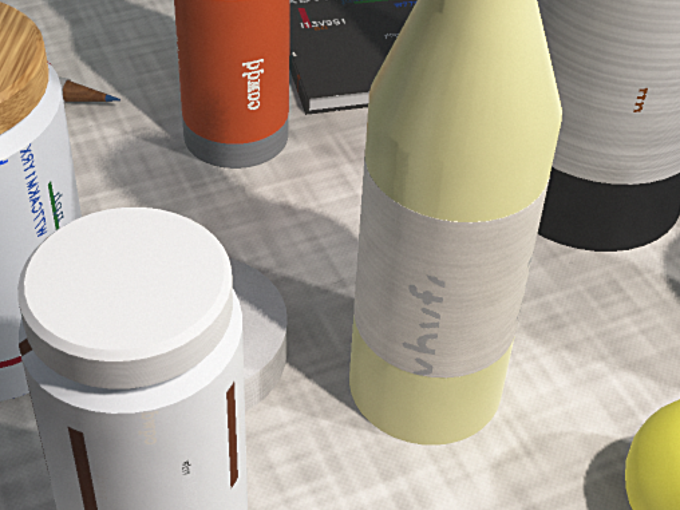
**Question:** Tell me how far into the scene the spot at (554, 20) sits, measured from the camera.
**Answer:** 0.445 m.

**Question:** Tell me how far into the scene the spot at (157, 380) sits, measured from the camera.
**Answer:** 0.295 m.

**Question:** Tell me how far into the scene the spot at (268, 259) sits, measured from the camera.
**Answer:** 0.496 m.

**Question:** Tell me how far into the scene the spot at (518, 264) sits, measured from the camera.
**Answer:** 0.375 m.

**Question:** Tell me how far into the scene the spot at (218, 387) sits, measured from the camera.
**Answer:** 0.312 m.

**Question:** Tell me how far into the scene the spot at (439, 328) sits, measured from the camera.
**Answer:** 0.384 m.

**Question:** Quick check: how far is the spot at (439, 328) from the spot at (522, 20)?
**Answer:** 0.113 m.

**Question:** Give me the range from the camera to the spot at (522, 20).
**Answer:** 0.319 m.

